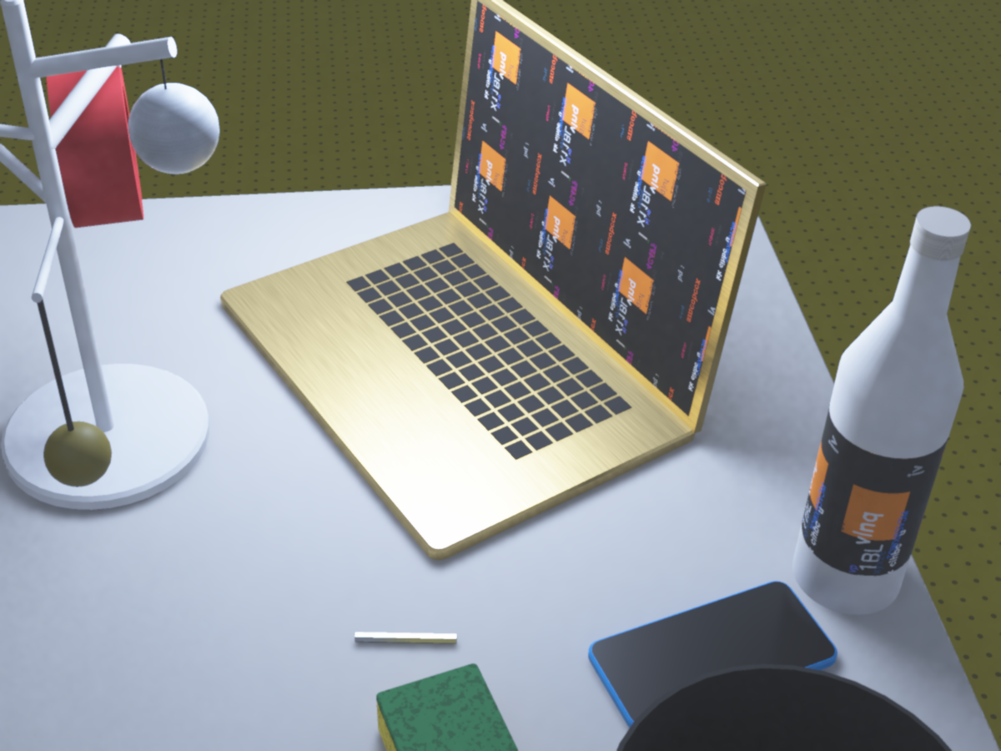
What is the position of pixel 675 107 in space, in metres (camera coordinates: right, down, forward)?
(0.419, -0.643, 3.353)

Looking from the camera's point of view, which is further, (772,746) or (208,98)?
(208,98)

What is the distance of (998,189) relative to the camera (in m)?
3.111

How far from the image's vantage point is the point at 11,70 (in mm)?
3415

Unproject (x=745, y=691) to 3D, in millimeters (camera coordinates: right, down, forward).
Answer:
(140, 180, 797)

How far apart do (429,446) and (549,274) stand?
213 mm

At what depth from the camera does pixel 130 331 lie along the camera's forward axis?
1180 mm

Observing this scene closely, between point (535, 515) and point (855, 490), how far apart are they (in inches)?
9.53

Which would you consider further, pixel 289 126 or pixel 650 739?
pixel 289 126

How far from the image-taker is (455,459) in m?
1.054

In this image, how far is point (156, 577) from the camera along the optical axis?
0.976 metres

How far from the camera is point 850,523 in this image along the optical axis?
912 millimetres

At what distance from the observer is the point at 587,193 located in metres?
1.117

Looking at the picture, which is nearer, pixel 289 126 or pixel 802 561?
pixel 802 561

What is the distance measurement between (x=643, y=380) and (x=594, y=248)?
114 millimetres

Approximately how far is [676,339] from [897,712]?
380 millimetres

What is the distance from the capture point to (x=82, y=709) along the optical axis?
891 mm
